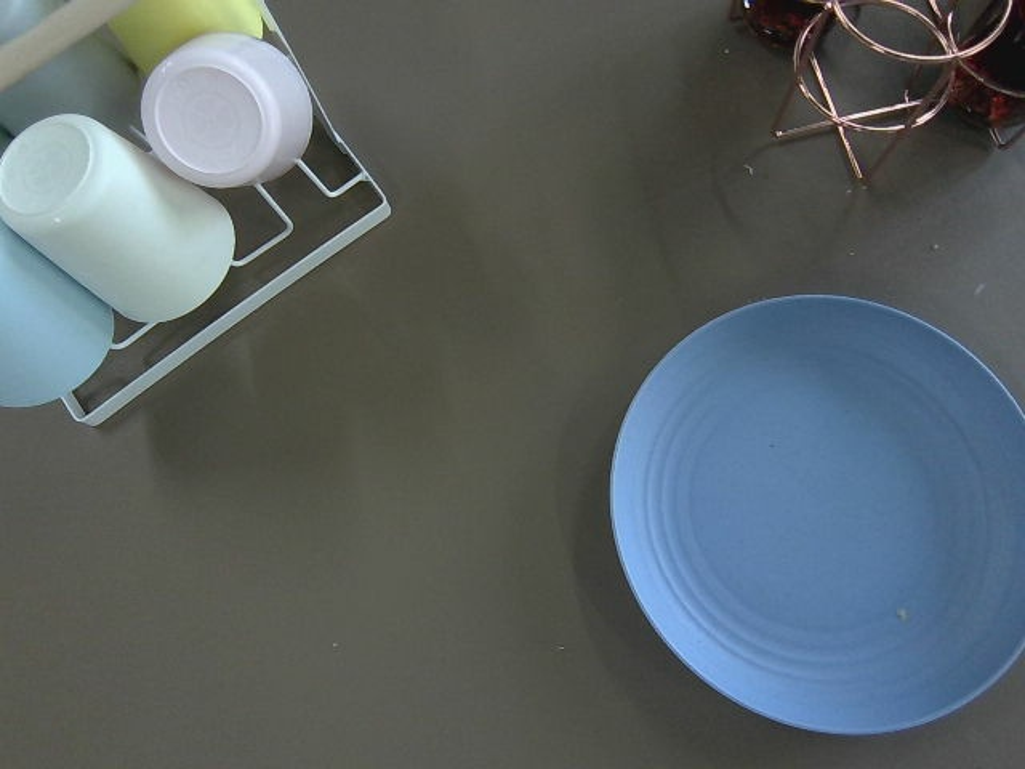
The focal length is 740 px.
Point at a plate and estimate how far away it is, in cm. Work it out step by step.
Location: (820, 460)
Edge pixels: (817, 297), (817, 729)
Apparent size = 729 - 297 = 432 px
True size ~ 22.6 cm
Distance from the camera = focal length * true size / apparent size = 740 * 22.6 / 432 = 38.7 cm
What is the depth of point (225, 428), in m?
0.45
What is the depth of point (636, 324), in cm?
44.7
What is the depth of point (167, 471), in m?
0.45
